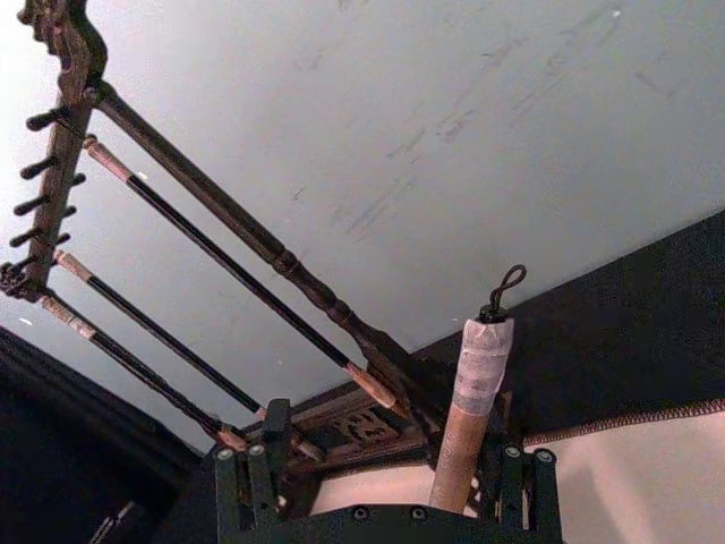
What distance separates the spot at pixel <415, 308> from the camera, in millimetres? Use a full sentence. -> The spot at pixel <415, 308> is at a depth of 485 millimetres.
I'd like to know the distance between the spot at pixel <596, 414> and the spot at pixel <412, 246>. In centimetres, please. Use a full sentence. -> A string stretched from the spot at pixel <596, 414> to the spot at pixel <412, 246> would measure 22 centimetres.
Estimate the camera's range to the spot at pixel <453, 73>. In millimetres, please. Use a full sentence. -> The range from the camera to the spot at pixel <453, 73> is 317 millimetres.
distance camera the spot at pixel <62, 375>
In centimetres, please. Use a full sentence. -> The depth of the spot at pixel <62, 375> is 96 centimetres.
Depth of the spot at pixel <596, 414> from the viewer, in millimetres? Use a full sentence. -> Seen from the camera, the spot at pixel <596, 414> lies at a depth of 275 millimetres.
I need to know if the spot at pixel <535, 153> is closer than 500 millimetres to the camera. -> Yes
